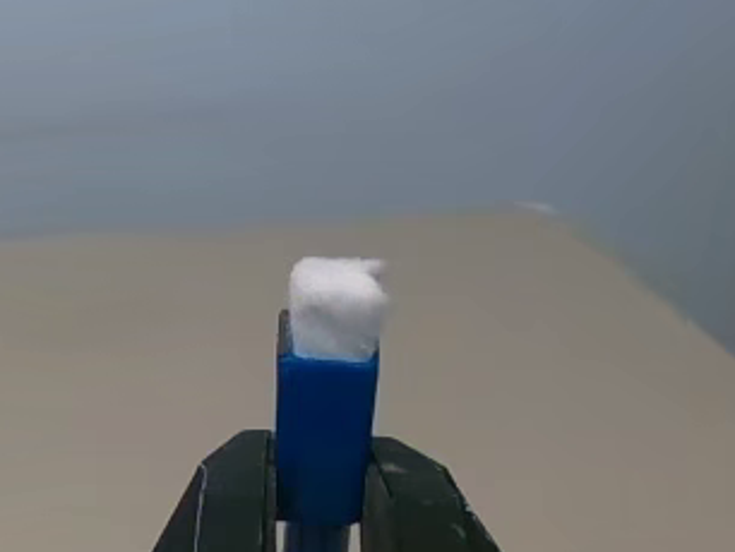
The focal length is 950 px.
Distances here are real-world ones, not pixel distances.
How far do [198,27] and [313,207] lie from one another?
304 mm

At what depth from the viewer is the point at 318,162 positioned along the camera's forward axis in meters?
1.413

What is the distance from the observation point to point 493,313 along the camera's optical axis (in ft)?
2.520

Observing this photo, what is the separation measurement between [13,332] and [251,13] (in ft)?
2.390

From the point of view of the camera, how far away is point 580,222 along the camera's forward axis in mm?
1516

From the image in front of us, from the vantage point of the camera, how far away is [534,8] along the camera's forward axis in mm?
1391

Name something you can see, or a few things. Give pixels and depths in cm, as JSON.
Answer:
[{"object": "blue cap", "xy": [323, 416], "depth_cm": 12.1}]

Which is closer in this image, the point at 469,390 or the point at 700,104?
the point at 469,390

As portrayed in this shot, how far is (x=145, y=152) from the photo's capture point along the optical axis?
4.473 ft

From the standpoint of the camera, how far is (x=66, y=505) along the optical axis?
0.497 m

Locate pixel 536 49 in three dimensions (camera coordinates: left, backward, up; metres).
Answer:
(-0.227, -1.413, 0.310)

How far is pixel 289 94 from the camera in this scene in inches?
54.04

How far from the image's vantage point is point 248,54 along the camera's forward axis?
52.96 inches

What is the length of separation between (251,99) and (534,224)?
531mm

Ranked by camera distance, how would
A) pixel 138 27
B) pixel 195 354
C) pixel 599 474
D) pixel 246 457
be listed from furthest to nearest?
1. pixel 138 27
2. pixel 195 354
3. pixel 599 474
4. pixel 246 457

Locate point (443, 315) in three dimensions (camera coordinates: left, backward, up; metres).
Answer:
(-0.058, -0.768, -0.032)

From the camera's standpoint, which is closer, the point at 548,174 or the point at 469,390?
the point at 469,390

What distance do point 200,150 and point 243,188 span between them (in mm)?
84
